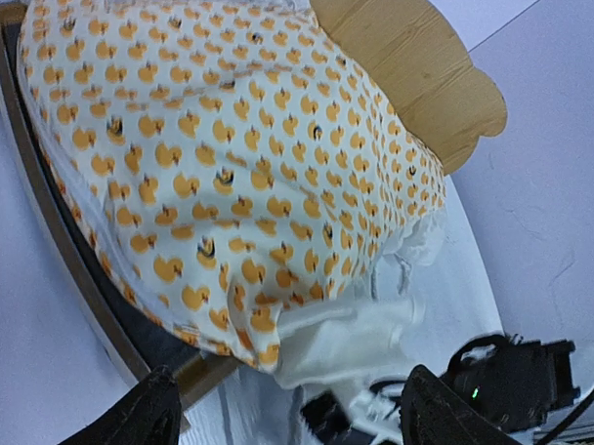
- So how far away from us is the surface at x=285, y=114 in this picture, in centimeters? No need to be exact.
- 24cm
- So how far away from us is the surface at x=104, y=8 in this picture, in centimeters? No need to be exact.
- 20cm
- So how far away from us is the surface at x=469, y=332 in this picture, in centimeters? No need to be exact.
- 58cm
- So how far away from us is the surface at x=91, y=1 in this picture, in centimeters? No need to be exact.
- 20cm
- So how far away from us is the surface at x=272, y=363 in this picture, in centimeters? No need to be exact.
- 18cm
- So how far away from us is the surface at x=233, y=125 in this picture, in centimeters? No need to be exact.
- 21cm
